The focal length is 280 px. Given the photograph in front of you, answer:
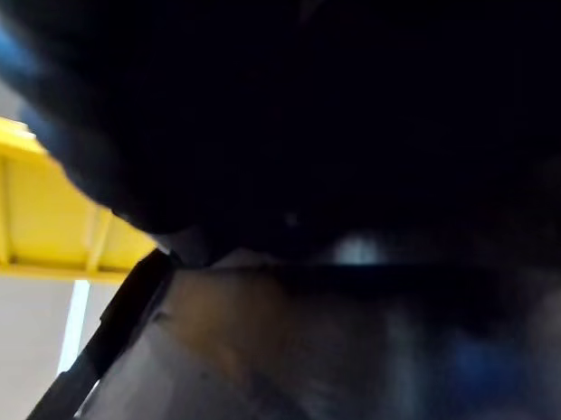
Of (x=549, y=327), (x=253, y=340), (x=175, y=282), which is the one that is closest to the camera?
(x=549, y=327)

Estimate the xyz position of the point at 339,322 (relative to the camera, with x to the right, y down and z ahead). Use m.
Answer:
(0.014, 0.026, 0.064)

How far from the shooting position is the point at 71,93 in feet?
0.216

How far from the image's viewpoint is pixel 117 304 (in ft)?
0.356

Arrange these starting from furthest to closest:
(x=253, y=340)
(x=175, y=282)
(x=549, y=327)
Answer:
(x=175, y=282) > (x=253, y=340) > (x=549, y=327)

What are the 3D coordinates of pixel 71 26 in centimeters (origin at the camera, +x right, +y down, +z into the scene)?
(-4.5, -4.0, 6.1)

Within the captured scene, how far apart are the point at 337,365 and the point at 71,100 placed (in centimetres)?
8.6

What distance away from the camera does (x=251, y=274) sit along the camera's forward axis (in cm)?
8.5

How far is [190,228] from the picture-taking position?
0.253ft

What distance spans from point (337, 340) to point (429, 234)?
0.031 m

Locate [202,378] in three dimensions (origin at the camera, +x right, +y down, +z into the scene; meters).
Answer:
(-0.023, 0.049, 0.080)

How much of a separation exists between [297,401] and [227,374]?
0.068 ft

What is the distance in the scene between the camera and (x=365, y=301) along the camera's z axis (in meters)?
0.063

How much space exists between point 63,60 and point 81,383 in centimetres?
9.8

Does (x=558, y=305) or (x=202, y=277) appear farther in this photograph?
(x=202, y=277)

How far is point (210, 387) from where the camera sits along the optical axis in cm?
7.3

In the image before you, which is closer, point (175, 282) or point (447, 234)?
point (447, 234)

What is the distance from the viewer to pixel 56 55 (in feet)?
0.210

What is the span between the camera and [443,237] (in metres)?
0.062

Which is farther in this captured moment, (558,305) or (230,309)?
(230,309)

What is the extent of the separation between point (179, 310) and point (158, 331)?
1.2cm

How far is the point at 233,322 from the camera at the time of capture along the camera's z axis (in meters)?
0.080

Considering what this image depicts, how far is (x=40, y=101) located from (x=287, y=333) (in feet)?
0.269
